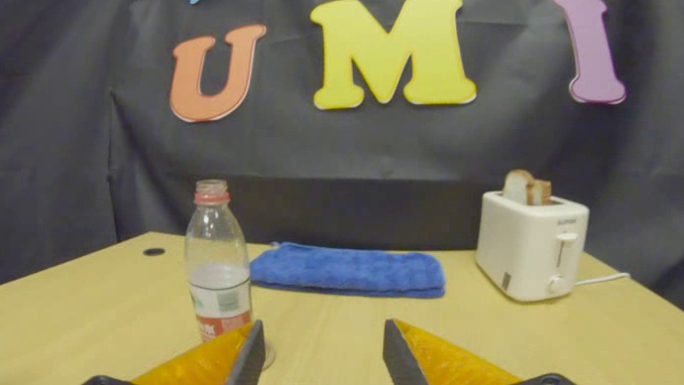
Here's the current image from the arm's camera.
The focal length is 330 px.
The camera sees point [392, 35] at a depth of 26.4 in.
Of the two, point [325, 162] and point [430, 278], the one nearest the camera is point [430, 278].
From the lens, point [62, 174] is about 30.9 in away.
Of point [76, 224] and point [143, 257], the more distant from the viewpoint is point [76, 224].
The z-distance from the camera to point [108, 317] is 14.3 in.
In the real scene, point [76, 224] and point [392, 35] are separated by 44.8 in, point to point.
